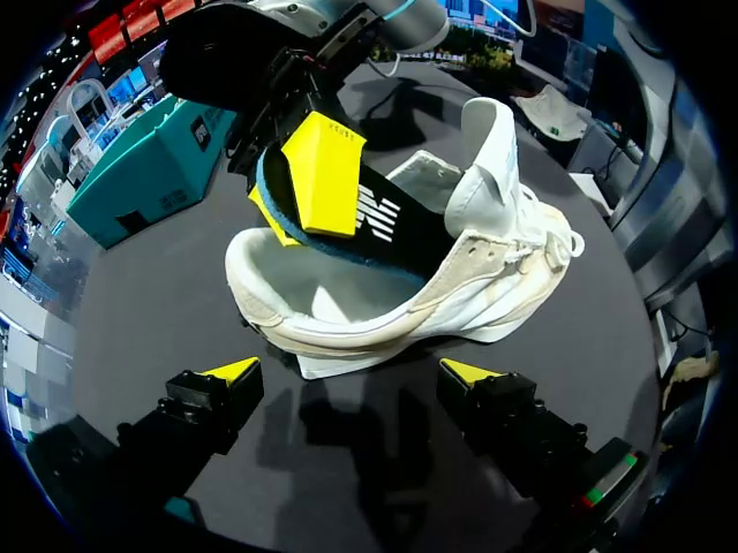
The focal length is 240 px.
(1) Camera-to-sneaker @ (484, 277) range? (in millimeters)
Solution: 112 mm
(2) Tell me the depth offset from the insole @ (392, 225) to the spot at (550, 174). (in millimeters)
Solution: 171 mm
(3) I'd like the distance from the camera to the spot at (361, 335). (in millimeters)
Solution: 116 mm
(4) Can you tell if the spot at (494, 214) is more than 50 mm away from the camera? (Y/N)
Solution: Y
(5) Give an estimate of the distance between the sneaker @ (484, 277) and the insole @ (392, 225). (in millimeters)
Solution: 54 mm
